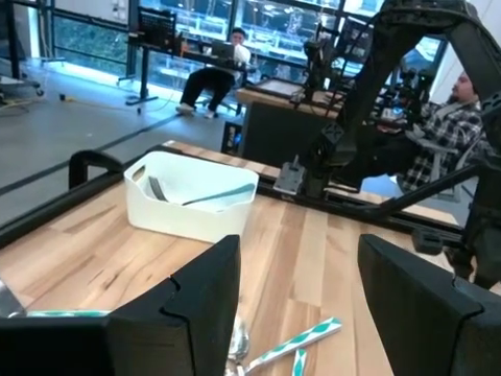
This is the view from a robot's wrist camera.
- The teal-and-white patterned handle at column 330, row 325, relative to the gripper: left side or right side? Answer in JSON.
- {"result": "right"}
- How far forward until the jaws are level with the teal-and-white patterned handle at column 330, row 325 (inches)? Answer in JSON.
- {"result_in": 9.0}
